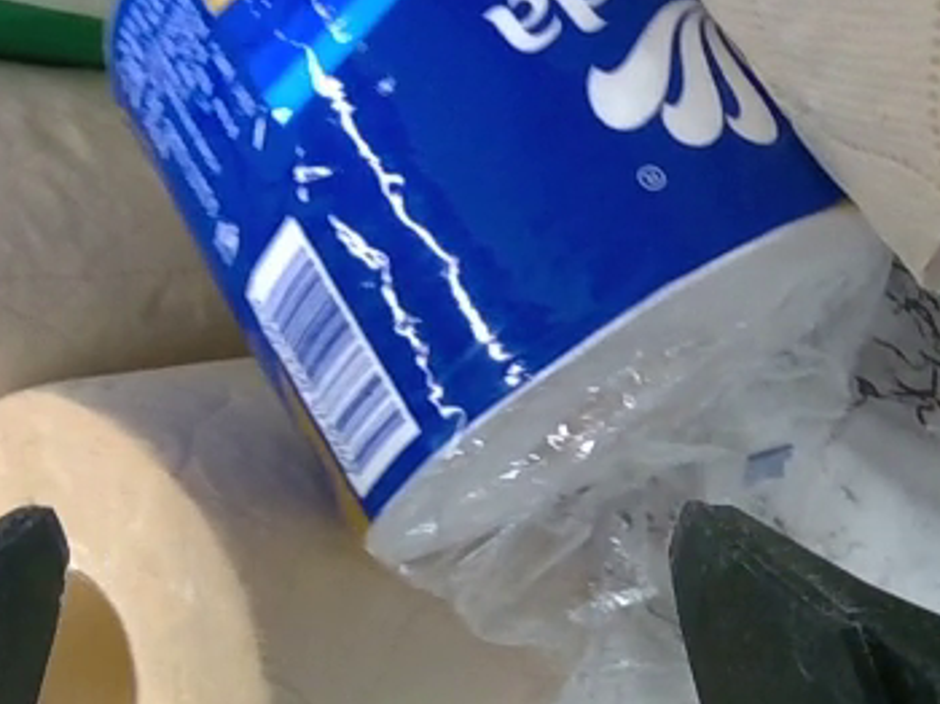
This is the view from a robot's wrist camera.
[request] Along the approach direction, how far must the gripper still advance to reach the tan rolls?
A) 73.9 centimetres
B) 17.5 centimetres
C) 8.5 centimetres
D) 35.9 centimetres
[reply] C
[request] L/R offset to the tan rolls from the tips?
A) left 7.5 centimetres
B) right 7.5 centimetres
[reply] A
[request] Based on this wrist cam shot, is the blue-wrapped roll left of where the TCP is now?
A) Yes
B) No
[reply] B
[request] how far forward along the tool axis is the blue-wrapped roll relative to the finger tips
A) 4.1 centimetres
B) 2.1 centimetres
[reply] A
